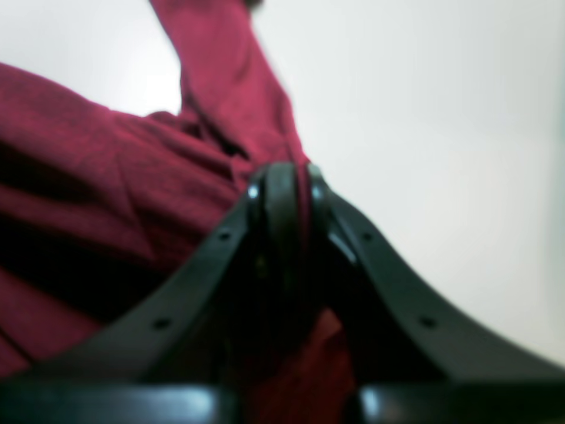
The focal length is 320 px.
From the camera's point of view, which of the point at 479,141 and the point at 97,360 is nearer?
the point at 97,360

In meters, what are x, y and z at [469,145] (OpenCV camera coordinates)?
(0.145, -0.052, 0.242)

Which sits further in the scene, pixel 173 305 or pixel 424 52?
pixel 424 52

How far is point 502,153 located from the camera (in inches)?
9.58

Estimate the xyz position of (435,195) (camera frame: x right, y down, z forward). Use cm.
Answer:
(10.8, -1.2, 22.2)

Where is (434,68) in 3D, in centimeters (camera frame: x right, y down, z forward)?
(12.8, -12.1, 26.4)

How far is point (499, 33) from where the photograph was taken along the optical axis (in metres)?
0.293

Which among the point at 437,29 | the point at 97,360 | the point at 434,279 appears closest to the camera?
the point at 97,360

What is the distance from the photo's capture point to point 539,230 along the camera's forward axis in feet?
0.734

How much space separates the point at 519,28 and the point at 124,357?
1.345 feet

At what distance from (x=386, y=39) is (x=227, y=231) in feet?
0.834

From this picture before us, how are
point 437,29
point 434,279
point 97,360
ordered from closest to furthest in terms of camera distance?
point 97,360
point 434,279
point 437,29

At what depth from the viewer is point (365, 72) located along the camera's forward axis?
0.823 ft

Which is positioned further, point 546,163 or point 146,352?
point 546,163

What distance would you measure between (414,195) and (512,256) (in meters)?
0.080

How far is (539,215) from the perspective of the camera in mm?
228

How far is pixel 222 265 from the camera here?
7.6 centimetres

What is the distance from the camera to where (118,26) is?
23.2cm

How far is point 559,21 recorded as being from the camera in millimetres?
316

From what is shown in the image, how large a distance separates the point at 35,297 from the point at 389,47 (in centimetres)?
28.8

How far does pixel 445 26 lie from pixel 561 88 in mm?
121

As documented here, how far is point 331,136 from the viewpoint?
22.6 cm
